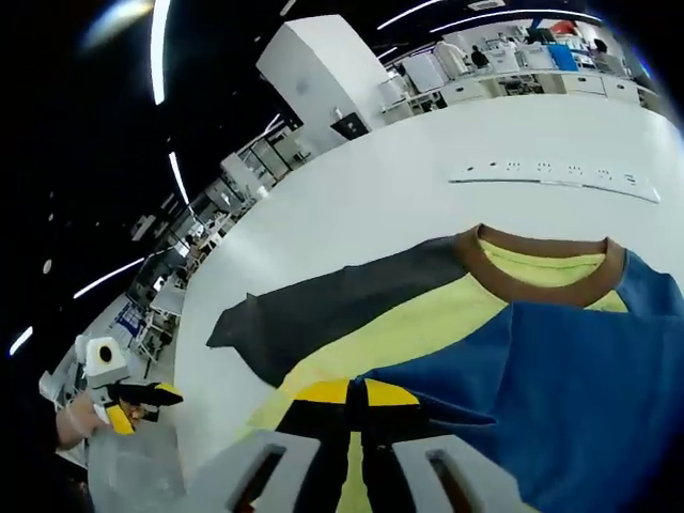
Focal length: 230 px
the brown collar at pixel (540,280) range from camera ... 0.113 m
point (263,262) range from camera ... 0.445 m
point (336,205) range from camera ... 0.430 m
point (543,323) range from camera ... 0.097 m
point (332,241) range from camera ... 0.327 m
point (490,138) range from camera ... 0.292 m
